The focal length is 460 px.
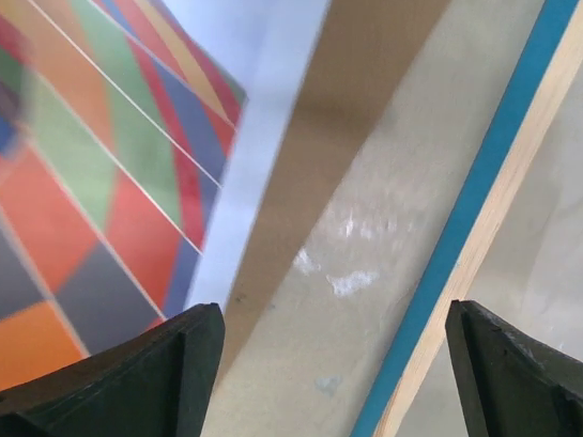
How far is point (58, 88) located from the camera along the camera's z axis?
0.544 feet

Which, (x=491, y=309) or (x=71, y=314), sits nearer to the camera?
(x=71, y=314)

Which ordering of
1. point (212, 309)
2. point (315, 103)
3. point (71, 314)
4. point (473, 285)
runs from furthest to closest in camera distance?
point (473, 285) > point (71, 314) > point (315, 103) > point (212, 309)

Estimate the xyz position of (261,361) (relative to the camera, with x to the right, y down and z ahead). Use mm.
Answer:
(-15, 74, 239)

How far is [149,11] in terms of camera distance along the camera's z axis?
15.8 centimetres

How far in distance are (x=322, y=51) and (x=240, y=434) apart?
210 mm

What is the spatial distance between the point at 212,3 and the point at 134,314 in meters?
0.13

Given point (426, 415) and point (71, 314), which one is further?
point (426, 415)

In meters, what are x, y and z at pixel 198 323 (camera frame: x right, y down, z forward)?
(-0.025, 0.028, 0.128)

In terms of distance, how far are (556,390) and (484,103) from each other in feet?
0.48

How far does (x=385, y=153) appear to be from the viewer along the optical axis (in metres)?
0.19

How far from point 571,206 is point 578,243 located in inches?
1.03

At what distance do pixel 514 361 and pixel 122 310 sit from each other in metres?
0.17

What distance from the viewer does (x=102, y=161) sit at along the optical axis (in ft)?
0.59

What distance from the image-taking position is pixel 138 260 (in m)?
0.20

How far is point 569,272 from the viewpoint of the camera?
0.24 metres

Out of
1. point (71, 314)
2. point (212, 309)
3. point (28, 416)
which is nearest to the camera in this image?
point (28, 416)

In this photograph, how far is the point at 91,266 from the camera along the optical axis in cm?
19.8

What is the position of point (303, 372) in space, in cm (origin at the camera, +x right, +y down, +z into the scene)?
(0.7, 8.3, 24.8)

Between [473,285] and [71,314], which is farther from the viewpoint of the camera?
[473,285]

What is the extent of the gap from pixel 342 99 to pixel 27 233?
130 mm

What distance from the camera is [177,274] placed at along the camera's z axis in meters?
0.20

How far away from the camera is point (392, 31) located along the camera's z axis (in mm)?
169
